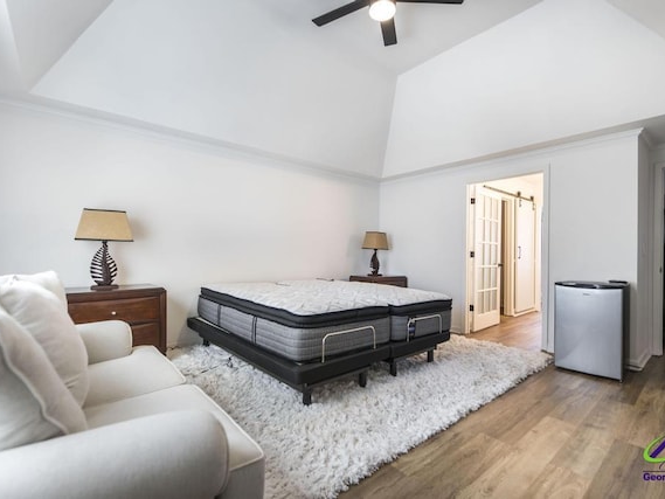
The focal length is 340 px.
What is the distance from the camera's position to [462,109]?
12.1 ft

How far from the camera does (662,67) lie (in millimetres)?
2570

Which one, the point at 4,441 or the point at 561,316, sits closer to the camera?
the point at 4,441

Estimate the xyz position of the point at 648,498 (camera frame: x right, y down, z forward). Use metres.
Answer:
(1.40, 1.10, 1.47)

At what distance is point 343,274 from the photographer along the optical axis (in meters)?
5.08

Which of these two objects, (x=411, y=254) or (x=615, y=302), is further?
(x=411, y=254)

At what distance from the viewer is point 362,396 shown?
238 cm

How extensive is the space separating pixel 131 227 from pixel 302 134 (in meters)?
2.07

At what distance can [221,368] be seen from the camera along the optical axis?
289cm

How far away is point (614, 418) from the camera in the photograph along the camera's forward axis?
7.07 ft

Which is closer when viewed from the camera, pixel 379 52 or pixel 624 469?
pixel 624 469

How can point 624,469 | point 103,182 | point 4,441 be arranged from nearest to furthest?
point 4,441 → point 624,469 → point 103,182

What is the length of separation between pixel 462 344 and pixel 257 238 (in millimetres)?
2679

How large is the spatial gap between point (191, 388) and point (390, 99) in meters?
3.84

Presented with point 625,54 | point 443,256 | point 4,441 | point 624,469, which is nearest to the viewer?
point 4,441

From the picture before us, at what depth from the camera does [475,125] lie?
3739mm

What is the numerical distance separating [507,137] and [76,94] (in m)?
4.05

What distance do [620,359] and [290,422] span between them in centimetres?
273

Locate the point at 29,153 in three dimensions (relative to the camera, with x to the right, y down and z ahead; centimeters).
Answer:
(-255, -81, 293)

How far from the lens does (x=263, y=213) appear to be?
4.22 m

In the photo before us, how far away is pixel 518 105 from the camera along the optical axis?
10.9 ft

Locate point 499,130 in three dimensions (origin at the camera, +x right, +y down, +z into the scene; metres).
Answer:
(1.80, -1.28, 3.62)

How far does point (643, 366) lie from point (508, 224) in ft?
9.14
